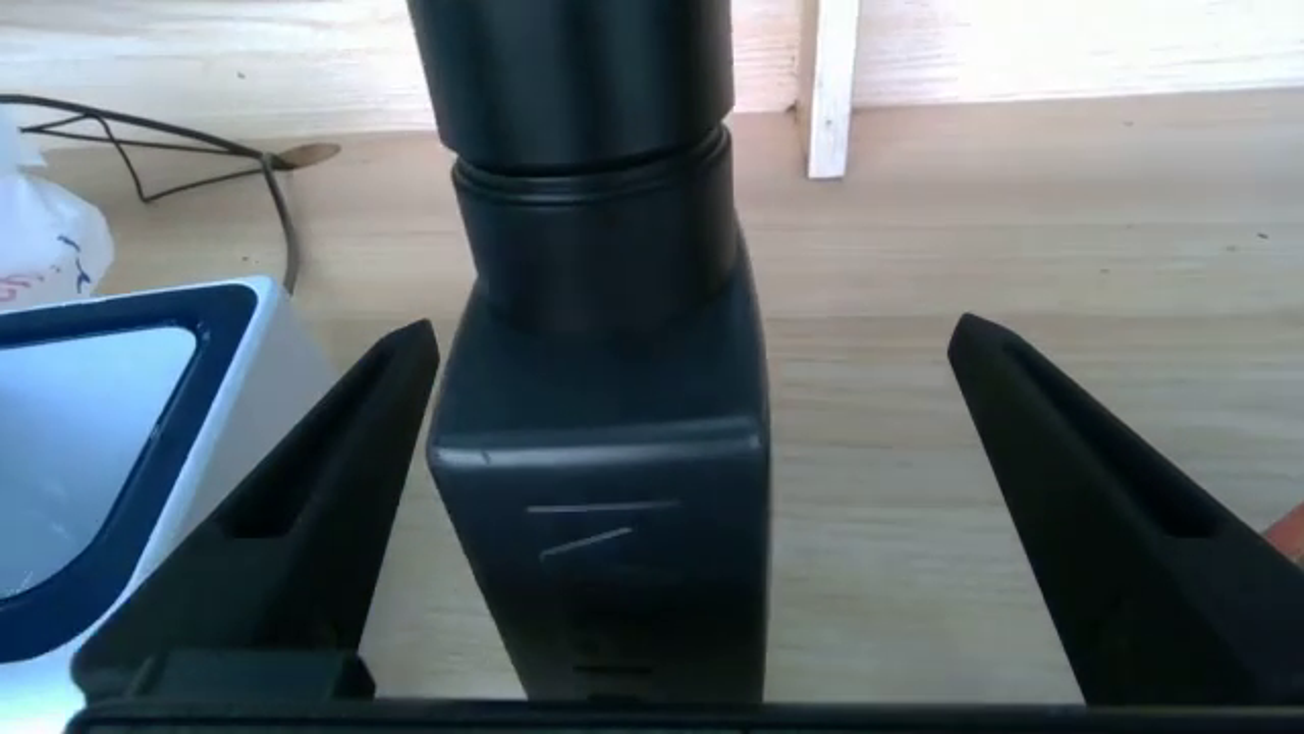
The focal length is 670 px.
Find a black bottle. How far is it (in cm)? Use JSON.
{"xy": [602, 408], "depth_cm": 6.6}
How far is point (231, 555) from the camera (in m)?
0.072
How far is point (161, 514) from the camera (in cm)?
12.1
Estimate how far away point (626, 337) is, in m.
0.073
